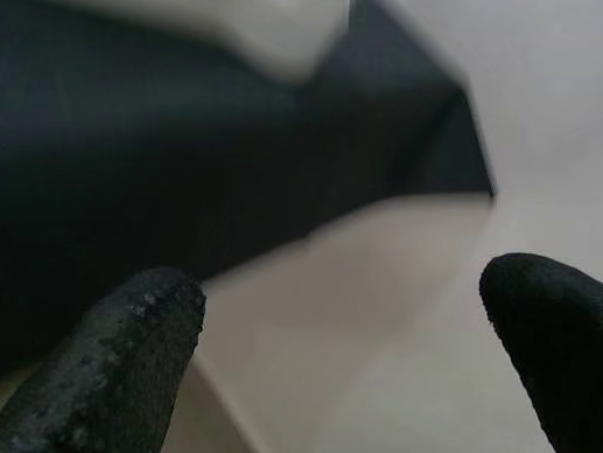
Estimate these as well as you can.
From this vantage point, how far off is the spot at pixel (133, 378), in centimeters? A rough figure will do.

7

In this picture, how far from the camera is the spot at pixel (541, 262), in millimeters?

88

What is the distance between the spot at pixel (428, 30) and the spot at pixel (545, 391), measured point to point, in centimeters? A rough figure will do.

42

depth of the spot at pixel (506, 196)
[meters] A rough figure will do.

0.42

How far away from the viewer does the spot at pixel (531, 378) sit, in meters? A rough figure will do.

0.09

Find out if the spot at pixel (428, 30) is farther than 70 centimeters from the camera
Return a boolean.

false

